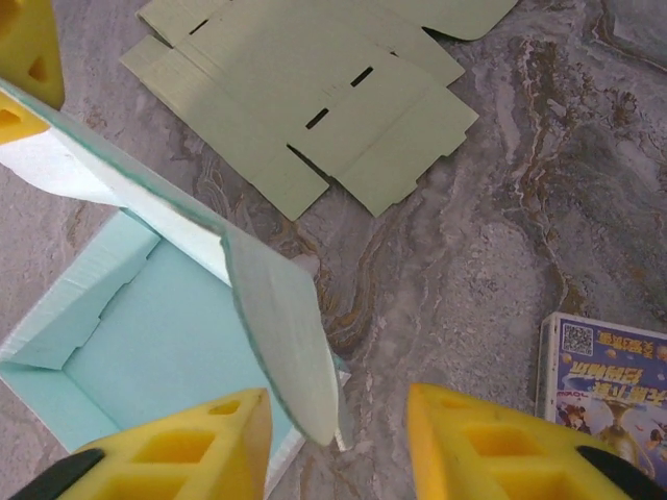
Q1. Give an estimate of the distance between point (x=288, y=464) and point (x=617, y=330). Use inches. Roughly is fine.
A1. 7

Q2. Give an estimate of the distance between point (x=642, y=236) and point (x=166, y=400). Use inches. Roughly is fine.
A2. 11

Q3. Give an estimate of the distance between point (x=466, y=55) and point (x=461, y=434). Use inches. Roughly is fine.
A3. 12

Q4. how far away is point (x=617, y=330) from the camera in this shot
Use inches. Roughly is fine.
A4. 8

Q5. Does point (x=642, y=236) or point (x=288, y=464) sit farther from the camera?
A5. point (x=642, y=236)

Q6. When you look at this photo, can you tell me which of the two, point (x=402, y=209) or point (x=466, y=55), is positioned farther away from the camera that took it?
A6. point (x=466, y=55)

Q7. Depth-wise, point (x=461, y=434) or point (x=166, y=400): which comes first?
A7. point (x=461, y=434)

